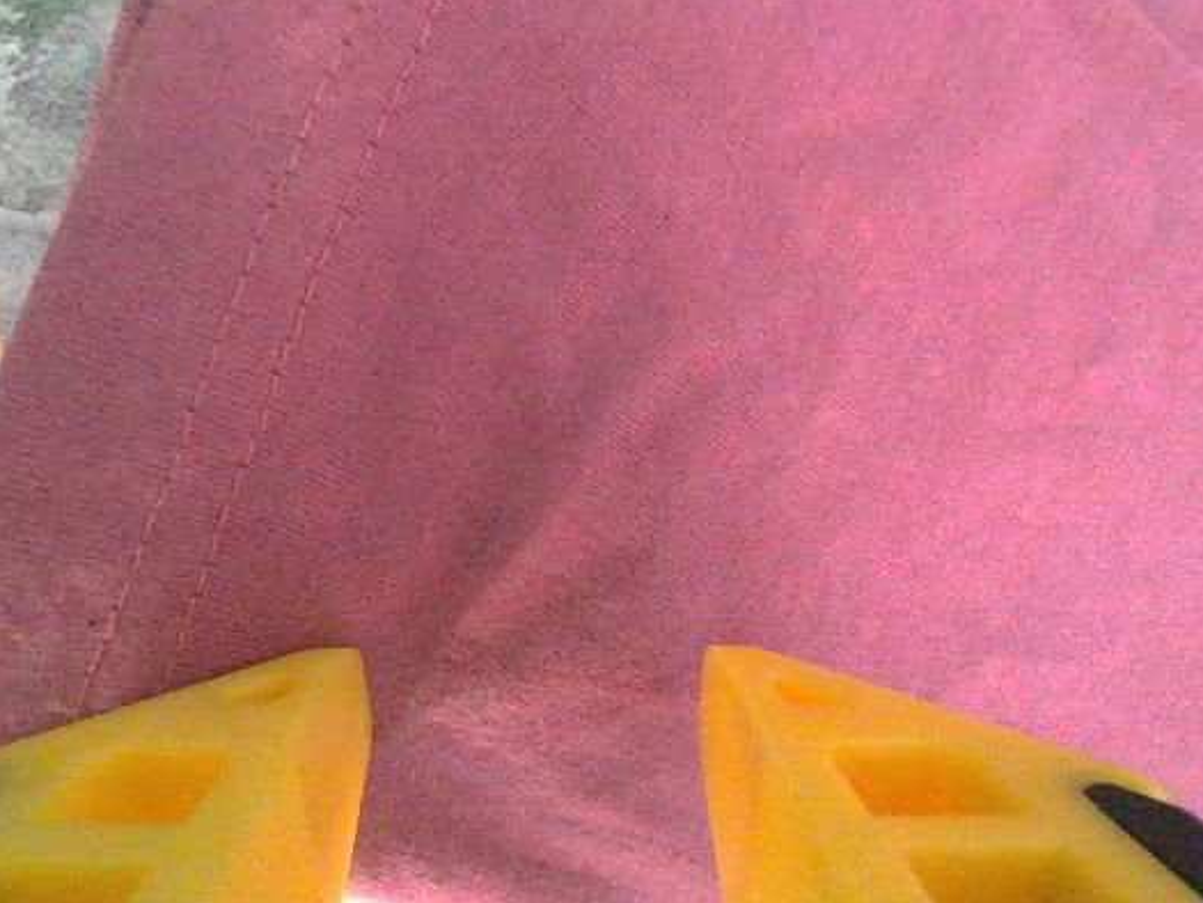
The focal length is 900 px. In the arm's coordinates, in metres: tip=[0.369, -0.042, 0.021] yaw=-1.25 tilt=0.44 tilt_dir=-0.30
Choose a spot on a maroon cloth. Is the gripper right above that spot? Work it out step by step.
Maroon cloth: at (631, 237)
Where the gripper would land: (526, 691)
Gap right in the picture ≈ 0.012 m
Gap up in the picture ≈ 0.048 m
Picture right, in the arm's axes = (cos(yaw), sin(yaw)) = (cos(-1.25), sin(-1.25)) = (0.315, -0.949)
Picture up, in the arm's axes = (-sin(yaw), cos(yaw)) = (0.949, 0.315)
Move = gap right * picture right + gap up * picture up = 0.012 * (0.315, -0.949) + 0.048 * (0.949, 0.315) = (0.049, 0.004) m
Target = tip + move = (0.369, -0.042) + (0.049, 0.004) = (0.418, -0.038) m
Length of the move = sqrt(0.049^2 + 0.004^2) = 0.049 m
Lined up (within 0.02 m)? 0.049 >= 0.02, so no
